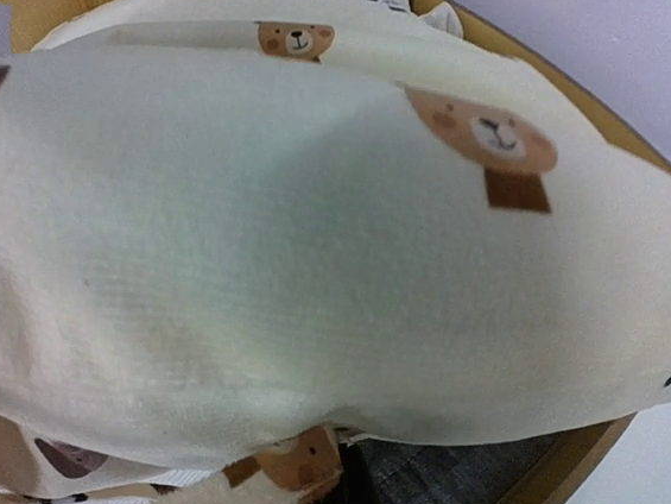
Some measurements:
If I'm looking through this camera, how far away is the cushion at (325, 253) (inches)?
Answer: 1.9 in
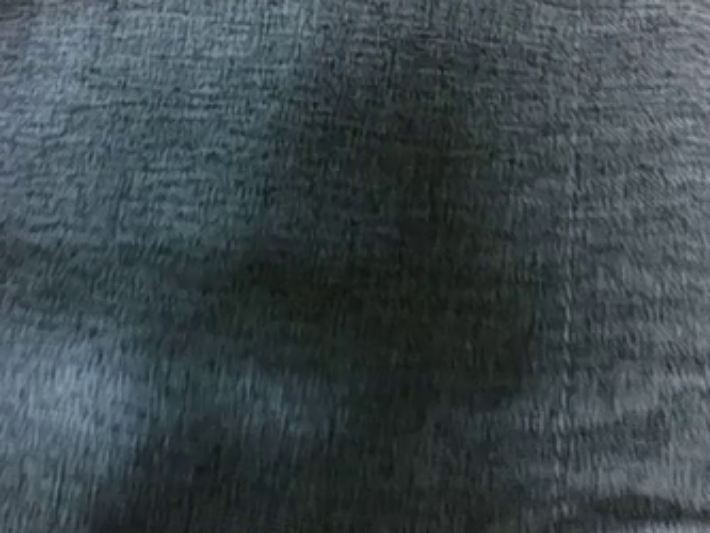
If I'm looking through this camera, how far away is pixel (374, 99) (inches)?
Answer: 5.6 in
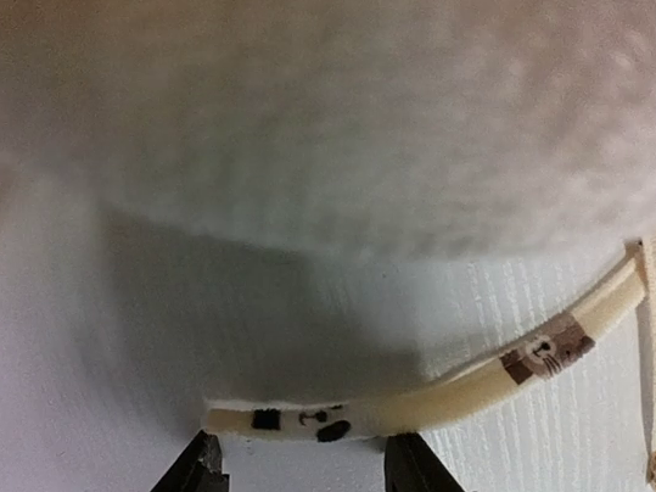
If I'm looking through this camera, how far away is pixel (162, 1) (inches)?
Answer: 3.4 in
